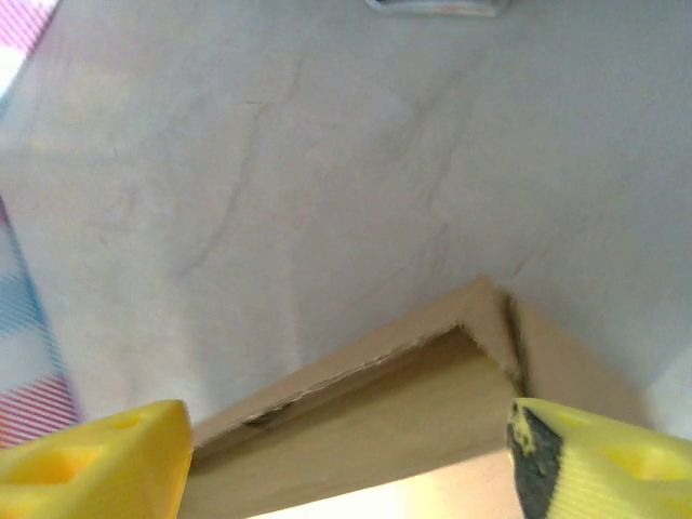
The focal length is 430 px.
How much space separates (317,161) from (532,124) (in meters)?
0.158

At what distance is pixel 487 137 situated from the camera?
26.7cm

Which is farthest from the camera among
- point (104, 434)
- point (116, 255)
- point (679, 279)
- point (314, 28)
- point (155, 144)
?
point (116, 255)

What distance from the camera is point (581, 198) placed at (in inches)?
9.65

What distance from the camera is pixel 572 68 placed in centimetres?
23.7

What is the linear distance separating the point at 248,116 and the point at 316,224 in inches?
4.51

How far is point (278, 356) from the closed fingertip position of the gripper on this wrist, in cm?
31.3

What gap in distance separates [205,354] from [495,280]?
1.025ft

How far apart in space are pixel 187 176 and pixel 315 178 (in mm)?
155

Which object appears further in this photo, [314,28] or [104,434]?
[314,28]

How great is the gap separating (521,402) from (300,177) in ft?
0.949

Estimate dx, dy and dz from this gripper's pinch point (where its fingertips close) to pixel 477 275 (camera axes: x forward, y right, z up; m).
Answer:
(0.192, 0.090, 0.026)

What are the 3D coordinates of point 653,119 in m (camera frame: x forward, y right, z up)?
(0.222, 0.165, 0.075)

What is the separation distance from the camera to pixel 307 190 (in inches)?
13.65

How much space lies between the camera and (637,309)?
0.239 meters

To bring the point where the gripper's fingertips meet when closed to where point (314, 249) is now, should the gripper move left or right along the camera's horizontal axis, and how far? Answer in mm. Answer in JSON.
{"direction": "left", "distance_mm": 24}

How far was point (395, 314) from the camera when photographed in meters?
0.323

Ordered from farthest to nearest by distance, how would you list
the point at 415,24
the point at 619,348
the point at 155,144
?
the point at 155,144 > the point at 415,24 > the point at 619,348

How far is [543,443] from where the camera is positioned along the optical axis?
7.7 centimetres

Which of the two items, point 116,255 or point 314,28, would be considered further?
point 116,255

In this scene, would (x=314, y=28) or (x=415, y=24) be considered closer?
(x=415, y=24)

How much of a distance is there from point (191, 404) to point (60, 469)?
0.444m

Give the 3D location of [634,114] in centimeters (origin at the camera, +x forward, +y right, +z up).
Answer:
(22.5, 15.7, 7.9)

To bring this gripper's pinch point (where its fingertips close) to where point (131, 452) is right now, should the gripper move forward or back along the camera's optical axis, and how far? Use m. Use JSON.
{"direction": "back", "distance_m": 0.024}

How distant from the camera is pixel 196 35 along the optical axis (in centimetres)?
38.4

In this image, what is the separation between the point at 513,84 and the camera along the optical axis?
0.833 ft

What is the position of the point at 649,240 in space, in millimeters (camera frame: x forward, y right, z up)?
(231, 169, 11)
